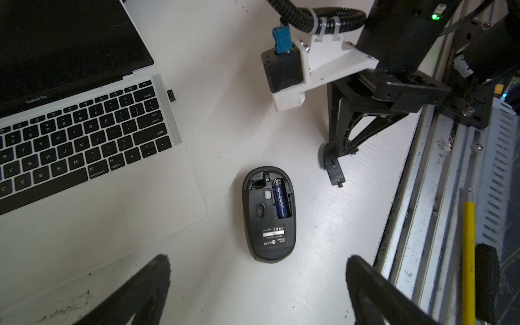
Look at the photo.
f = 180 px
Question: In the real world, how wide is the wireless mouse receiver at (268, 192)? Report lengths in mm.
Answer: Somewhere near 55 mm.

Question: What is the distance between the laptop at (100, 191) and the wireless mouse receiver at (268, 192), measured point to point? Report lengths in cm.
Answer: Around 19.8 cm, point to point.

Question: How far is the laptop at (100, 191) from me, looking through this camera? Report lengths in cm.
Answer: Around 21.3 cm.

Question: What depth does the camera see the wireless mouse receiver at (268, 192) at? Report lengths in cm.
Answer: The depth is 19.4 cm.

